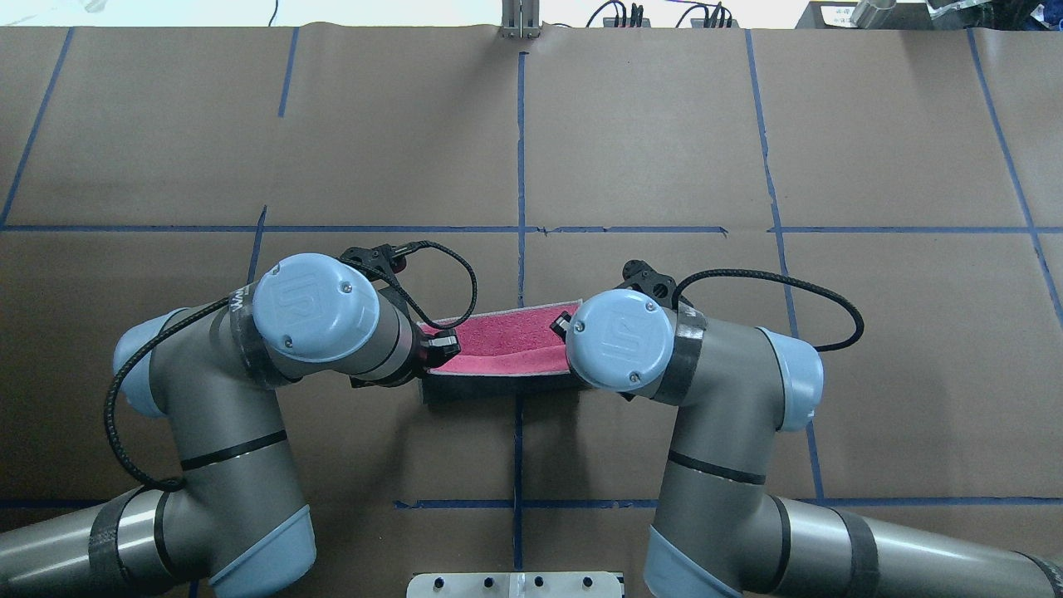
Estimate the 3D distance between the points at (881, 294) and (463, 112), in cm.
71.2
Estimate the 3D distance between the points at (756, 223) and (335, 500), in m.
0.727
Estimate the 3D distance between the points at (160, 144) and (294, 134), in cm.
21.4
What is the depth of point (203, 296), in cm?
85.4
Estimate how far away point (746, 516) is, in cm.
42.5
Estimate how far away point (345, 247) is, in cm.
88.6
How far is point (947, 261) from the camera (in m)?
0.886
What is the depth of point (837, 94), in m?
0.989
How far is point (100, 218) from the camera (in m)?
0.895
